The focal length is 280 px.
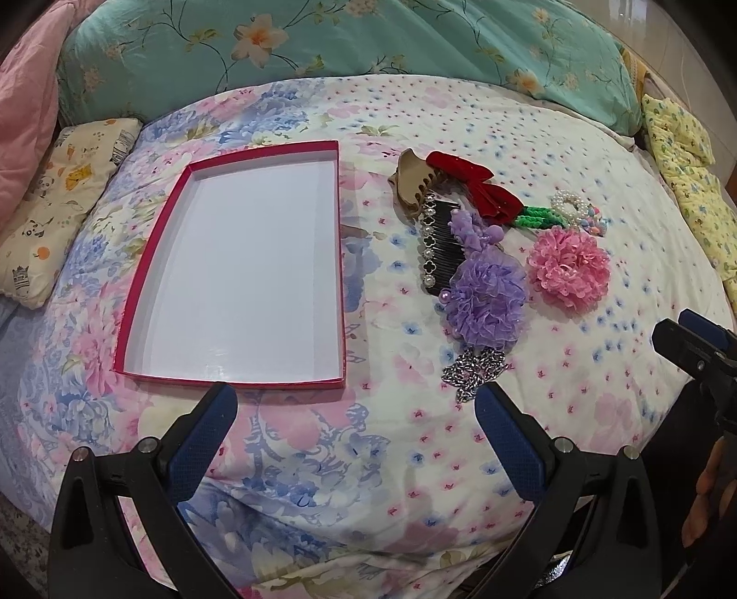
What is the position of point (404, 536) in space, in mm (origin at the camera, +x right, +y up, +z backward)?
(35, -165, -148)

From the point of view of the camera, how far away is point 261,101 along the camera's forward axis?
0.392 meters

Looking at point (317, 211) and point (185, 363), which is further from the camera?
point (317, 211)

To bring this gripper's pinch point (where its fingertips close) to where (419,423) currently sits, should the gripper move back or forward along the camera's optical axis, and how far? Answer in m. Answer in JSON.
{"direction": "forward", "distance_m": 0.065}

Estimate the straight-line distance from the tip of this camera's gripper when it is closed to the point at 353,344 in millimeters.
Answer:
93

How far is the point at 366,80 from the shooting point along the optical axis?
16.04 inches

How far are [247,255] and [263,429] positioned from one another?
16.4cm

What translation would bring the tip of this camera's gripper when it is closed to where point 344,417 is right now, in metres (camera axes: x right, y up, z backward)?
(-0.007, -0.049, -0.064)

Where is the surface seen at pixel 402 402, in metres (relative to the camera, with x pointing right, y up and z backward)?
(0.036, -0.075, -0.202)

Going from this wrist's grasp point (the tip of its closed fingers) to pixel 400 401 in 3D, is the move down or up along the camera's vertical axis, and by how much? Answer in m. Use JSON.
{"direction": "down", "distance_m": 0.040}

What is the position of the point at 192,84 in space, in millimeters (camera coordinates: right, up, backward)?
(-315, 423, -361)

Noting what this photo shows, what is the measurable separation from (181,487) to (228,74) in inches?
23.73

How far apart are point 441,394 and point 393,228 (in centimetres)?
16.7

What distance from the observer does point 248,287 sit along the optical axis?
247 mm

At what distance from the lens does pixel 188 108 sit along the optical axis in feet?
1.277

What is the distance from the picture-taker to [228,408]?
99 mm

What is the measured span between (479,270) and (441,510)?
0.605 feet

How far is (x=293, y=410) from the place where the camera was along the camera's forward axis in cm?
19.8

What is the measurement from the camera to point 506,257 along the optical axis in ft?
0.682

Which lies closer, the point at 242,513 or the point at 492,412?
the point at 492,412

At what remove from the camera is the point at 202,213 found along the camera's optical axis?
297 mm

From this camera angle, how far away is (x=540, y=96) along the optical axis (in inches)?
16.92

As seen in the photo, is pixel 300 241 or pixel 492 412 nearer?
pixel 492 412

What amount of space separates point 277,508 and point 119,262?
1.071 feet

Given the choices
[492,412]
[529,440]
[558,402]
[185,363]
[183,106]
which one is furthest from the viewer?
[183,106]

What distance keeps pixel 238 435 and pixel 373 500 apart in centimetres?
11.2

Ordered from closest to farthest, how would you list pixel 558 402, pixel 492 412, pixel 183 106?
pixel 492 412 → pixel 558 402 → pixel 183 106
